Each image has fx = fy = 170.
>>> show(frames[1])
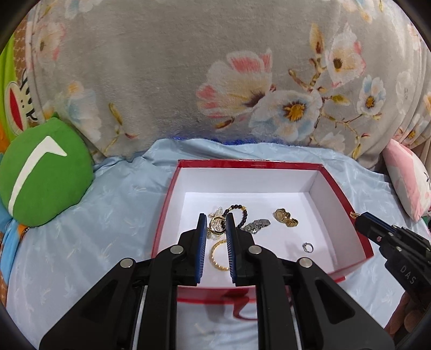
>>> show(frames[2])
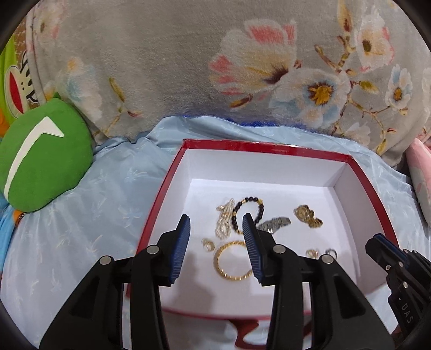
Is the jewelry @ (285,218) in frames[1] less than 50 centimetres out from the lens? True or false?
True
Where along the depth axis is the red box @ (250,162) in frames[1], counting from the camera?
The red box @ (250,162) in frames[1] lies at roughly 33.2 centimetres from the camera.
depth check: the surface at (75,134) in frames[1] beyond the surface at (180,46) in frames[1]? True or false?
True
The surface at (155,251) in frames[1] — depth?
The surface at (155,251) in frames[1] sits 17.9 centimetres from the camera.
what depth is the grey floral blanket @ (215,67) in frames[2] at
Along the camera's viewing axis, the grey floral blanket @ (215,67) in frames[2] is 28.1 centimetres out.
